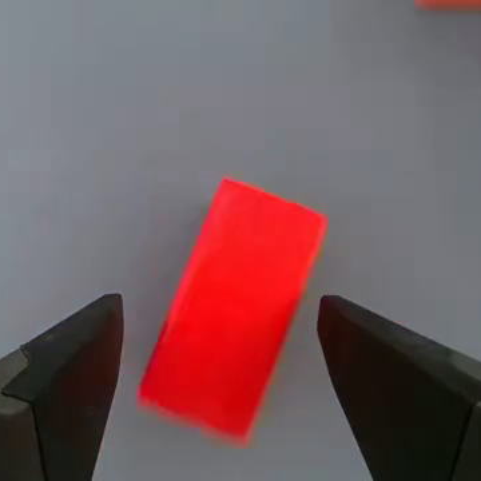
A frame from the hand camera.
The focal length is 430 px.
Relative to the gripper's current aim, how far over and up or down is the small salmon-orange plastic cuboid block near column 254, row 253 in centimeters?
0.8 centimeters to the right; 1.5 centimeters up.
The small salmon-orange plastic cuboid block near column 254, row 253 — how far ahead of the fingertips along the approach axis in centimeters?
0.7 centimeters.
